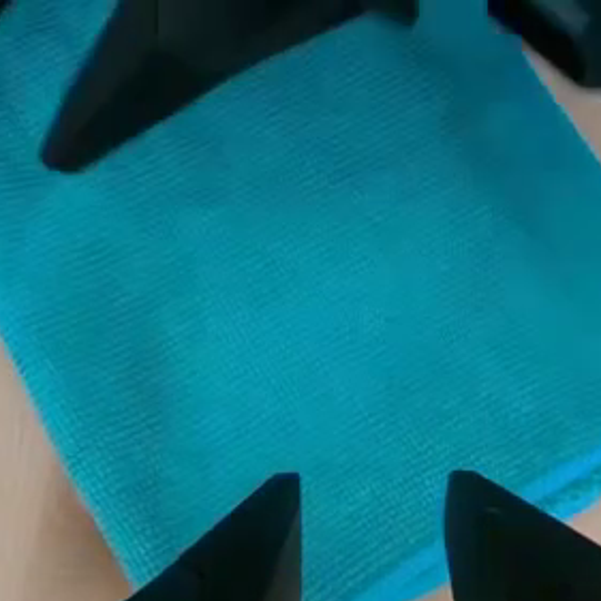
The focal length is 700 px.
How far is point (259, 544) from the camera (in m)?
0.079
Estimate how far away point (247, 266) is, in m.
0.170
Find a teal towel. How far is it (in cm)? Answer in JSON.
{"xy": [349, 289], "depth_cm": 17.2}
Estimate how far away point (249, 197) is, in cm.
17.2
